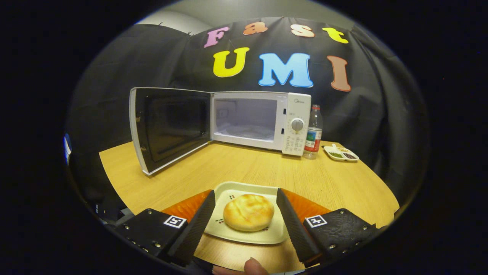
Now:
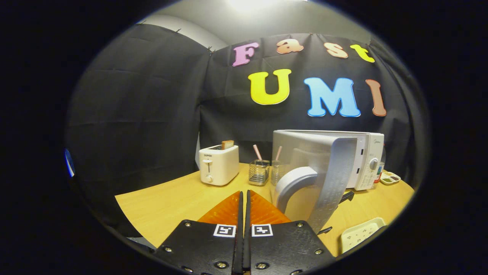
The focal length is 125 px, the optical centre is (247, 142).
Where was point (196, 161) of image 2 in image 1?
hidden
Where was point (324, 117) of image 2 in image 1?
[274, 86]
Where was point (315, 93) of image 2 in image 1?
[267, 66]
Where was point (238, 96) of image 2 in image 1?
[204, 71]
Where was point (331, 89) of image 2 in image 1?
[284, 62]
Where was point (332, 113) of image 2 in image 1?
[282, 83]
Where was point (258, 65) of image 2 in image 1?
[224, 45]
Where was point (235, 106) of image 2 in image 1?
[200, 80]
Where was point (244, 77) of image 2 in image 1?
[211, 56]
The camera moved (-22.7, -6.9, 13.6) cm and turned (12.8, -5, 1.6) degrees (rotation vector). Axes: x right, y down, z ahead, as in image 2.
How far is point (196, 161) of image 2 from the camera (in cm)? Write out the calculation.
Match in image 1: hidden, so can't triangulate
Depth by eye ≈ 95.5 cm
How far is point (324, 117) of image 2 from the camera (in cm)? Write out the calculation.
Match in image 1: (274, 86)
Lens distortion: too large to triangulate
Depth by eye ≈ 60.3 cm
